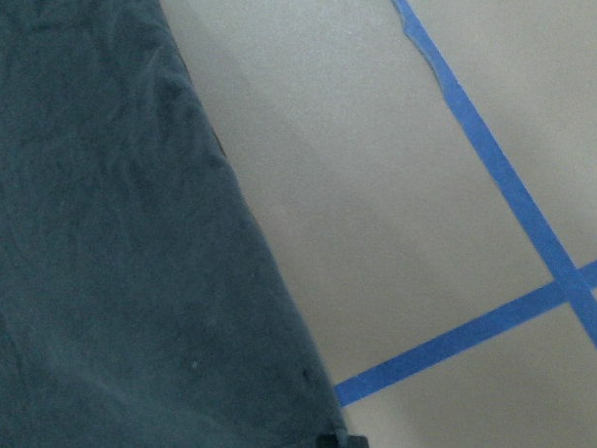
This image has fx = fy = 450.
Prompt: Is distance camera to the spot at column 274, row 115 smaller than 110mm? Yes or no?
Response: no

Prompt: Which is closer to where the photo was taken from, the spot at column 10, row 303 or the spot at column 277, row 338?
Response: the spot at column 277, row 338

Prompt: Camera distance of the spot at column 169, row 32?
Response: 251mm

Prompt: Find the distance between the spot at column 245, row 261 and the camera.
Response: 212mm

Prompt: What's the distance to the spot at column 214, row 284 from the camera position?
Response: 214mm

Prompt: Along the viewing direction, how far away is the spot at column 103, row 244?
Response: 236mm

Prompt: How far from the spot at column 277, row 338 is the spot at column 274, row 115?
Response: 113mm

